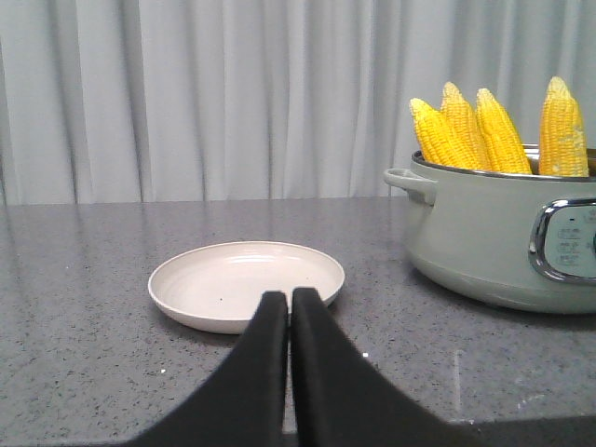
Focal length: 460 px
Input: Do you think the surface at [331, 401] or the white plate at pixel [244, 280] is closer to the camera?
Output: surface at [331, 401]
Input: Work out how far the surface at [493, 110] is from the camera's viewpoint. I need it in mm.
Output: 563
Input: What is the depth value of the surface at [199, 308]? I need it in mm.
Output: 435
Input: Distance to the surface at [162, 191] exceeds distance to the surface at [292, 428] by how much? I need it in mm.
Output: 592
Input: Quick one: depth of the surface at [235, 91]? I need it in mm.
Output: 837
Input: Measure the straight-line distance from the surface at [292, 428] to the white plate at pixel [244, 280]. I need it in mm.
Output: 214
Input: From the camera, how far is the surface at [174, 20]? I need it in mm.
Output: 812
Input: What is the true 3D distance from the surface at [235, 91] to the surface at [174, 20]? I need it in mm.
Output: 159
